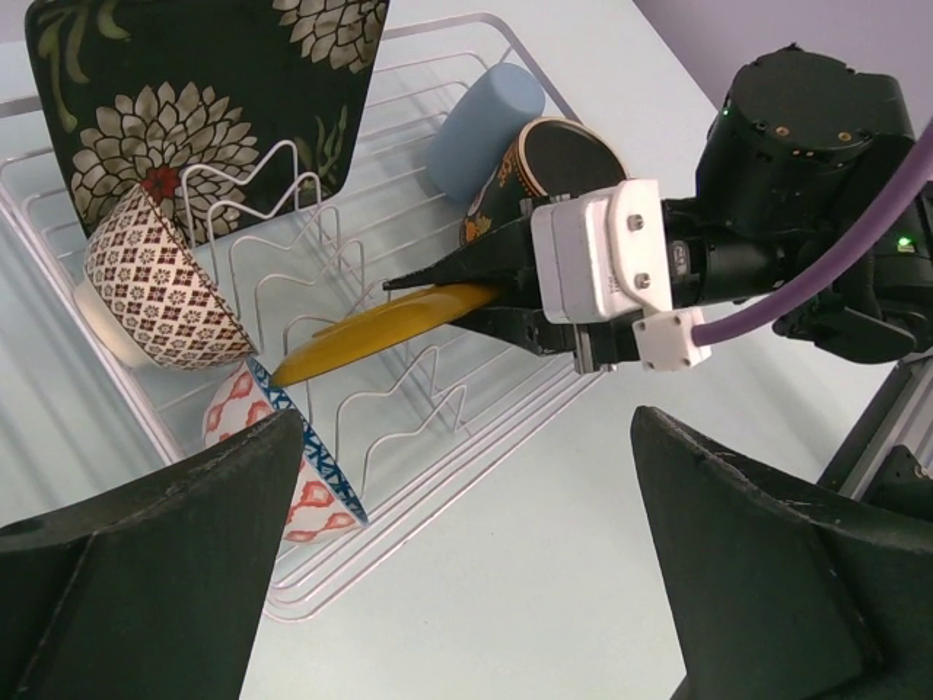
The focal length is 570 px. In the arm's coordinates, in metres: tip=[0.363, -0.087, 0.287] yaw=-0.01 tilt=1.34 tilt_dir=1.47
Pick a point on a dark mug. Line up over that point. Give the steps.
Dark mug: pixel (556, 156)
Where the gripper would land: (343, 517)
Offset right in the image ≈ 0.129 m
Offset up in the image ≈ 0.266 m
Image right, in the arm's axes = (cos(yaw), sin(yaw)) = (cos(-0.01), sin(-0.01)) = (1.000, -0.010)
Image up, in the arm's axes = (-sin(yaw), cos(yaw)) = (0.010, 1.000)
Move = offset right × image right + offset up × image up = 0.129 × (1.000, -0.010) + 0.266 × (0.010, 1.000) = (0.132, 0.265) m
Target = tip + move = (0.363, -0.087) + (0.132, 0.265) = (0.495, 0.178) m
Length of the move = √(0.132² + 0.265²) = 0.296 m
Lined up already (within 0.02 m)? 0.296 ≥ 0.02, so no
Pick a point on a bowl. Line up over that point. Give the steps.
Bowl: pixel (147, 299)
Where the gripper would land: (343, 517)
Offset right in the image ≈ -0.108 m
Offset up in the image ≈ 0.097 m
Image right, in the arm's axes = (cos(yaw), sin(yaw)) = (cos(-0.01), sin(-0.01)) = (1.000, -0.010)
Image up, in the arm's axes = (-sin(yaw), cos(yaw)) = (0.010, 1.000)
Move = offset right × image right + offset up × image up = -0.108 × (1.000, -0.010) + 0.097 × (0.010, 1.000) = (-0.107, 0.098) m
Target = tip + move = (0.363, -0.087) + (-0.107, 0.098) = (0.256, 0.011) m
Length of the move = √((-0.107)² + 0.098²) = 0.145 m
Lined up already (within 0.02 m)? 0.145 ≥ 0.02, so no
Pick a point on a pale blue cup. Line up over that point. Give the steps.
Pale blue cup: pixel (503, 101)
Where the gripper would land: (343, 517)
Offset right in the image ≈ 0.090 m
Offset up in the image ≈ 0.313 m
Image right, in the arm's axes = (cos(yaw), sin(yaw)) = (cos(-0.01), sin(-0.01)) = (1.000, -0.010)
Image up, in the arm's axes = (-sin(yaw), cos(yaw)) = (0.010, 1.000)
Move = offset right × image right + offset up × image up = 0.090 × (1.000, -0.010) + 0.313 × (0.010, 1.000) = (0.093, 0.312) m
Target = tip + move = (0.363, -0.087) + (0.093, 0.312) = (0.456, 0.225) m
Length of the move = √(0.093² + 0.312²) = 0.326 m
Lined up already (within 0.02 m)? 0.326 ≥ 0.02, so no
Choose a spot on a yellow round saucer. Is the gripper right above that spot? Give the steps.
Yellow round saucer: pixel (413, 314)
Where the gripper would land: (343, 517)
Offset right in the image ≈ 0.013 m
Offset up in the image ≈ 0.085 m
Image right, in the arm's axes = (cos(yaw), sin(yaw)) = (cos(-0.01), sin(-0.01)) = (1.000, -0.010)
Image up, in the arm's axes = (-sin(yaw), cos(yaw)) = (0.010, 1.000)
Move = offset right × image right + offset up × image up = 0.013 × (1.000, -0.010) + 0.085 × (0.010, 1.000) = (0.014, 0.085) m
Target = tip + move = (0.363, -0.087) + (0.014, 0.085) = (0.377, -0.002) m
Length of the move = √(0.014² + 0.085²) = 0.086 m
Lined up (within 0.02 m)? 0.086 ≥ 0.02, so no
